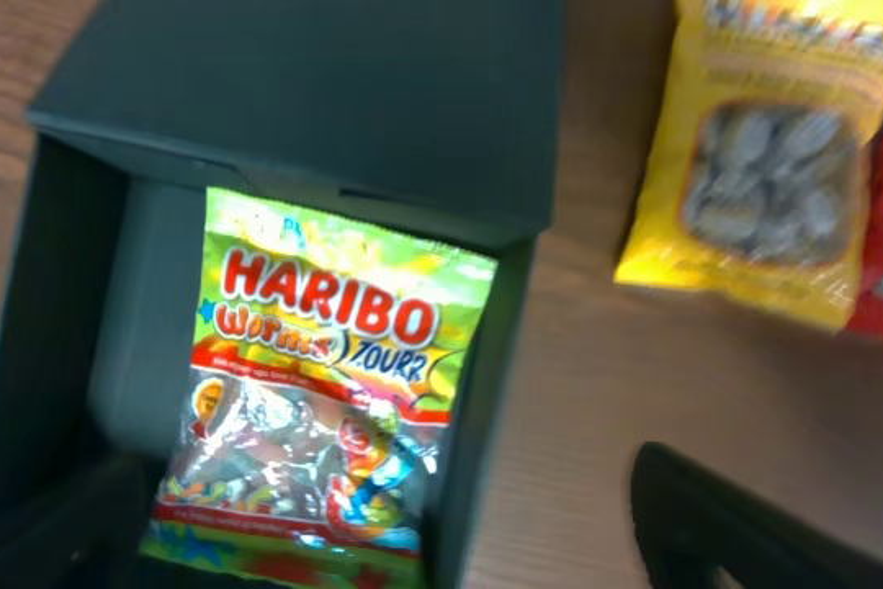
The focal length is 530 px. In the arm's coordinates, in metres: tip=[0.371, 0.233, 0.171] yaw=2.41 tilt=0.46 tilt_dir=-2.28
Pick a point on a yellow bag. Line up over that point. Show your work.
Yellow bag: at (785, 64)
Where the gripper would land: (384, 376)
Offset right in the image ≈ 0.189 m
Offset up in the image ≈ 0.148 m
Image right, in the arm's axes = (cos(yaw), sin(yaw)) = (cos(2.41), sin(2.41)) = (-0.744, 0.668)
Image up, in the arm's axes = (-sin(yaw), cos(yaw)) = (-0.668, -0.744)
Move = offset right × image right + offset up × image up = 0.189 × (-0.744, 0.668) + 0.148 × (-0.668, -0.744) = (-0.239, 0.016) m
Goal = tip + move = (0.371, 0.233) + (-0.239, 0.016) = (0.132, 0.249) m
Length of the move = √((-0.239)² + 0.016²) = 0.240 m
Lined up before moving (within 0.02 m)? 0.240 ≥ 0.02, so no
